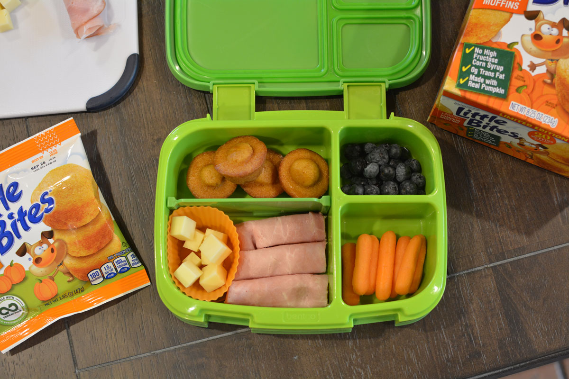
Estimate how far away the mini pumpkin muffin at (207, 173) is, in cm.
76.4
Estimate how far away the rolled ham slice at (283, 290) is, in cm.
74.5
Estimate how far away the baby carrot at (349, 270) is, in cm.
75.6
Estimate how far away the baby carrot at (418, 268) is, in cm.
74.8
